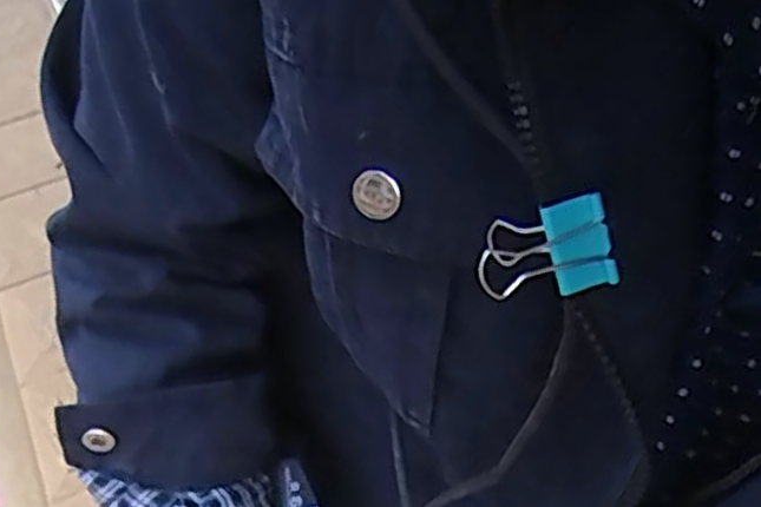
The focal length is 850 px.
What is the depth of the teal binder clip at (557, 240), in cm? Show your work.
Opposite edges: (476, 274), (611, 239)
True size ≈ 3.9 cm
Apparent size = √((611 - 476)² + (274 - 239)²) = 139 px
Distance = focal length · true size / apparent size = 850 · 3.9 / 139 = 23.8 cm
